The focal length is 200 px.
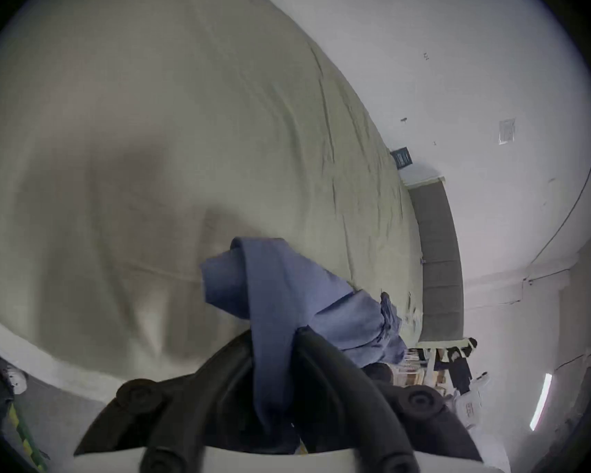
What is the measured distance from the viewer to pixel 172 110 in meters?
0.130

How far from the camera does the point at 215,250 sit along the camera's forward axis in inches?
6.10

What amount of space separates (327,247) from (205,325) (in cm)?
20.3

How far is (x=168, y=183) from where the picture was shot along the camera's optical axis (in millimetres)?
129

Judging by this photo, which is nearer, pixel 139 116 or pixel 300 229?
pixel 139 116

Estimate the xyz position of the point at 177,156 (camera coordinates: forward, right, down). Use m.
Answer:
(0.135, -0.098, -0.067)

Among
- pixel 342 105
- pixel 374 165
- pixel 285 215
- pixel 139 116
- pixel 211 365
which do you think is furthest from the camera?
pixel 374 165

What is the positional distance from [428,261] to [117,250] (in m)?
1.372

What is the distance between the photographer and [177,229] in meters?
0.132

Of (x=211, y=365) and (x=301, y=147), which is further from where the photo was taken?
(x=301, y=147)

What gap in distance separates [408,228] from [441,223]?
0.399m

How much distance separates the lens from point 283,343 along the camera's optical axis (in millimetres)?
87

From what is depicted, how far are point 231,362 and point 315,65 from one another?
2.229 ft

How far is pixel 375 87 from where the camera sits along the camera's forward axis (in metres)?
0.805

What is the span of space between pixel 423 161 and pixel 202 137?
1534mm

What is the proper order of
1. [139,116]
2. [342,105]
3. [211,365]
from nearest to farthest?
[211,365] < [139,116] < [342,105]

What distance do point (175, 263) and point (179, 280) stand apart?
13mm

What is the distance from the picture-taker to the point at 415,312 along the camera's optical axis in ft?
2.859

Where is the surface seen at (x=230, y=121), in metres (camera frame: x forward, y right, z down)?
(0.181, -0.070, -0.126)

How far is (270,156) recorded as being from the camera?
0.223 m

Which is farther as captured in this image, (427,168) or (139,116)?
(427,168)

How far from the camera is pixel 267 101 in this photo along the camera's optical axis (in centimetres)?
23.4

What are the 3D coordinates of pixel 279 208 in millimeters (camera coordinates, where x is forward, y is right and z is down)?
(222, -18, -32)
